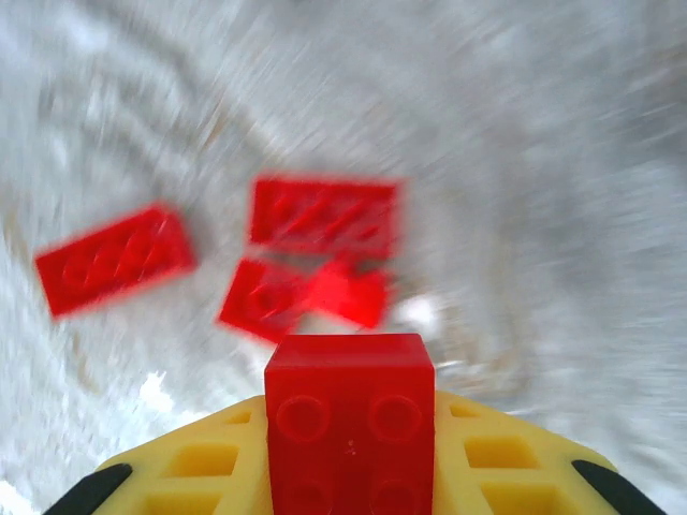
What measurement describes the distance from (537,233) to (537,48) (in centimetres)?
8.7

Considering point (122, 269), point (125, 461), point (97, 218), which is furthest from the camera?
point (97, 218)

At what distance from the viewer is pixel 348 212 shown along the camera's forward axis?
17.7 centimetres

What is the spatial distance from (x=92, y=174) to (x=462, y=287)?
19.2 centimetres

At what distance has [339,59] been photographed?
203mm

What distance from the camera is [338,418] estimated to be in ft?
0.259

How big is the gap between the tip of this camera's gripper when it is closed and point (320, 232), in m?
0.099

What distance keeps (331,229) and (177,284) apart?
0.085 meters

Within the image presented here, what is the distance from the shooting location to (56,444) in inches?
8.11

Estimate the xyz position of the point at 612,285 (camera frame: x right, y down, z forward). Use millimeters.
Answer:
(120, 13, 186)

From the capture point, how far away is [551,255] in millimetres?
189

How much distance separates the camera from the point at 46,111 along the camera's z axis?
21.6 cm

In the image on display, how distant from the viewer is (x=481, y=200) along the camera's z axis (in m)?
0.194

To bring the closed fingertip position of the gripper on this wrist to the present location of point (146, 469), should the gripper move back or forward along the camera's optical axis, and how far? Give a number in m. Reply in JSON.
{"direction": "back", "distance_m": 0.031}

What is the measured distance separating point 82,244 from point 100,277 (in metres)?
0.018

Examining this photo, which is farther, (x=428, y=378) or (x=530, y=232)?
(x=530, y=232)

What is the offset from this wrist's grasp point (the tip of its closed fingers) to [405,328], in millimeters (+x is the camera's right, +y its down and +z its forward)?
(27, -3, 100)

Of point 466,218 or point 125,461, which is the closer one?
point 125,461

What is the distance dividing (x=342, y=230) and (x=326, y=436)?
110 mm

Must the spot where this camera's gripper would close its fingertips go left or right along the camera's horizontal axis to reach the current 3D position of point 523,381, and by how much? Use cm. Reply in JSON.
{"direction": "right", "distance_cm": 7.9}

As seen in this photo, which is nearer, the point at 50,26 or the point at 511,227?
the point at 511,227

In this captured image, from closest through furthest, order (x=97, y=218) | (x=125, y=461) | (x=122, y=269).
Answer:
1. (x=125, y=461)
2. (x=122, y=269)
3. (x=97, y=218)

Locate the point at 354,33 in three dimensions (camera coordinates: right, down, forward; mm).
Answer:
(5, -110, 203)

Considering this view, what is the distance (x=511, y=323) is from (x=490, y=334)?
1.1 centimetres

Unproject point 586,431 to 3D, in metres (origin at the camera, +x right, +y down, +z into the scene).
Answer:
(0.107, 0.077, 0.184)

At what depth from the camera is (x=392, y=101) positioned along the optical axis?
0.656 feet

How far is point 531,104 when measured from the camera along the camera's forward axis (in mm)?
194
